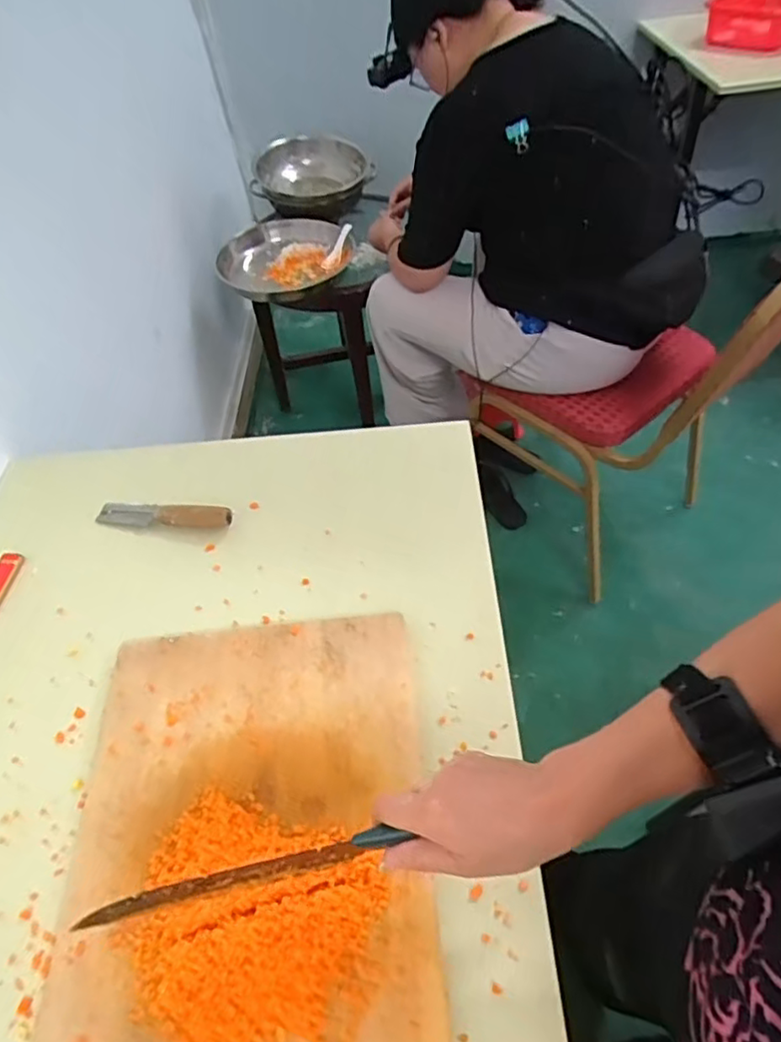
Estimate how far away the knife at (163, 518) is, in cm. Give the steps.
Opposite edges: (97, 515), (232, 519)
Actual span across the view ≈ 15.2 cm
Span in the image = √((232 - 97)² + (519 - 515)²) = 135 px
Focal length ≈ 620 px
Depth = focal length × actual span / span in the image = 620 × 15.2 / 135 = 69.8 cm
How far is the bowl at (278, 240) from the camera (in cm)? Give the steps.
Opposite edges: (219, 278), (352, 241)
Actual span across the view ≈ 33.3 cm
Span in the image = √((352 - 219)² + (278 - 241)²) = 138 px
Depth = focal length × actual span / span in the image = 620 × 33.3 / 138 = 149.6 cm
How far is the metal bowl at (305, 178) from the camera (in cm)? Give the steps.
Opposite edges: (253, 175), (374, 175)
Actual span across the view ≈ 33.2 cm
Span in the image = 374 - 253 = 121 px
Depth = focal length × actual span / span in the image = 620 × 33.2 / 121 = 170.1 cm
